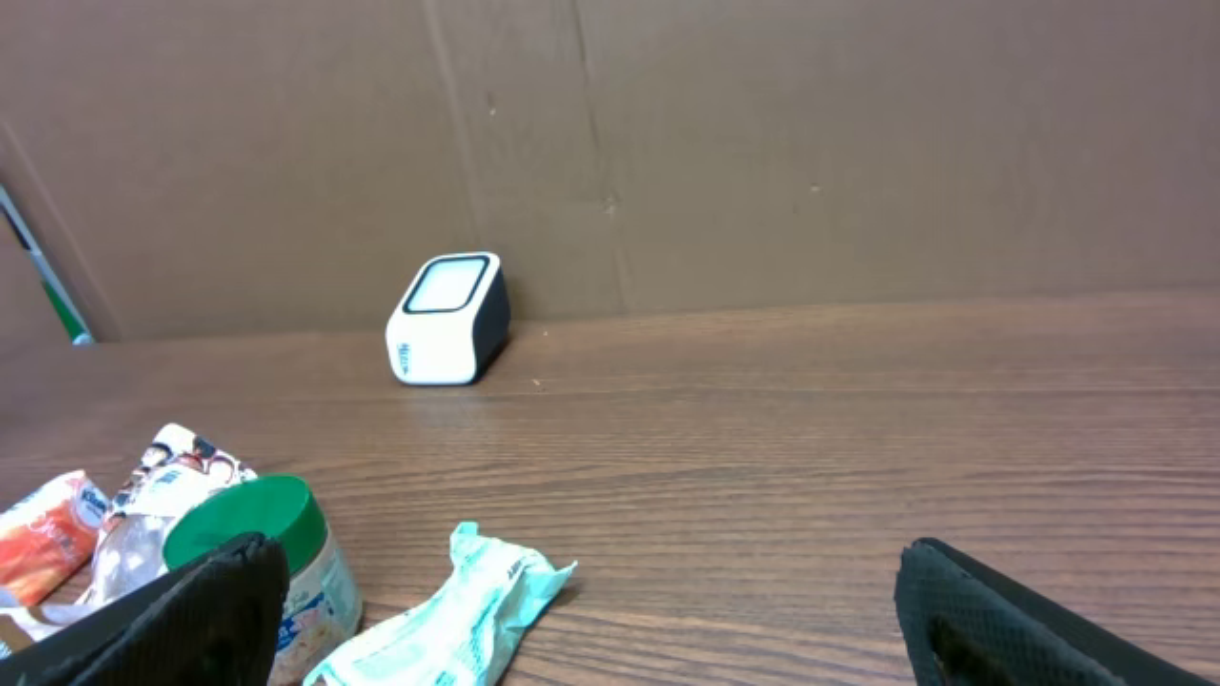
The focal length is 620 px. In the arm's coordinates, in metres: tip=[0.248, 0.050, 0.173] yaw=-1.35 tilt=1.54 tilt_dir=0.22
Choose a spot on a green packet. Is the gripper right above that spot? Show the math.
Green packet: pixel (447, 645)
Going straight down, the gripper lands: below the picture
Offset right in the picture ≈ -0.097 m
Offset up in the picture ≈ 0.118 m
Picture right, in the arm's axes = (cos(yaw), sin(yaw)) = (cos(-1.35), sin(-1.35)) = (0.219, -0.976)
Picture up, in the arm's axes = (-sin(yaw), cos(yaw)) = (0.976, 0.219)
Move = offset right × picture right + offset up × picture up = -0.097 × (0.219, -0.976) + 0.118 × (0.976, 0.219) = (0.094, 0.121) m
New position = tip + move = (0.248, 0.050) + (0.094, 0.121) = (0.342, 0.171) m
Distance to move = √(0.094² + 0.121²) = 0.153 m
Lined up (within 0.02 m)? 0.153 ≥ 0.02, so no
